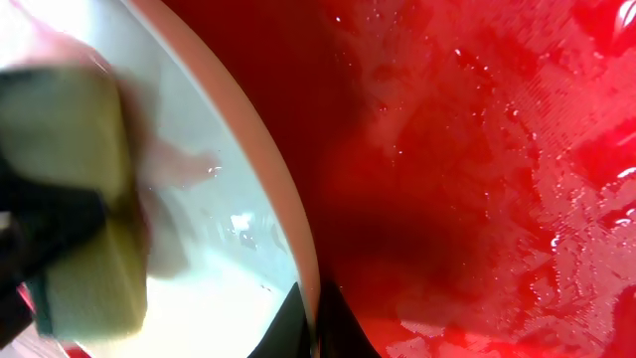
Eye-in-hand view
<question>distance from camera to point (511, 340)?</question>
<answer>roughly 7.4 centimeters</answer>
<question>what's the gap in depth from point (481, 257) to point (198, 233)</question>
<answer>roughly 3.2 centimeters</answer>
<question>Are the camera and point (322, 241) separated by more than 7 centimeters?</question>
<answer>yes</answer>
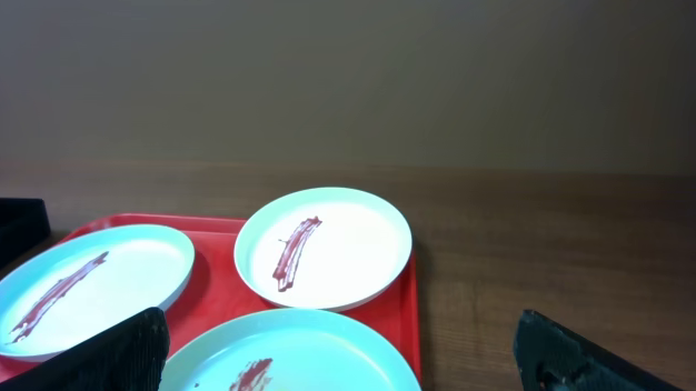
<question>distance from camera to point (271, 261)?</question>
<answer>roughly 37.3 centimeters</answer>
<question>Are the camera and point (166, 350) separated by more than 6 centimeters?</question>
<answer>yes</answer>
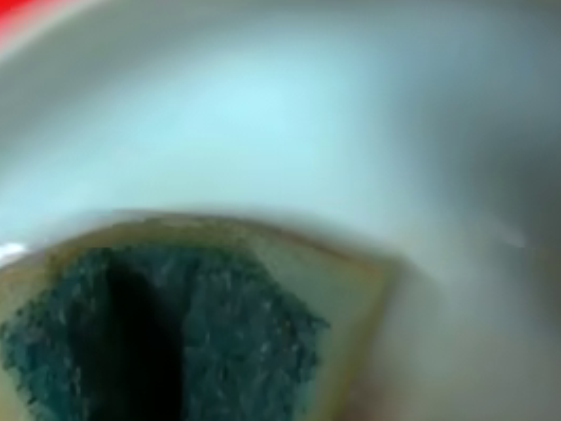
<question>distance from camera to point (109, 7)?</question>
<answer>roughly 8.3 centimeters</answer>
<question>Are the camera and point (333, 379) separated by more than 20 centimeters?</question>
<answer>no</answer>
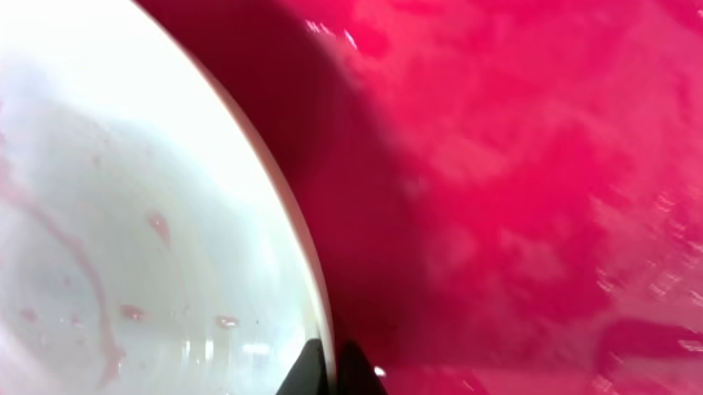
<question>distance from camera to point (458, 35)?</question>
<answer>roughly 7.5 centimeters</answer>
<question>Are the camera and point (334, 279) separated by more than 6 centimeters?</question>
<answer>yes</answer>
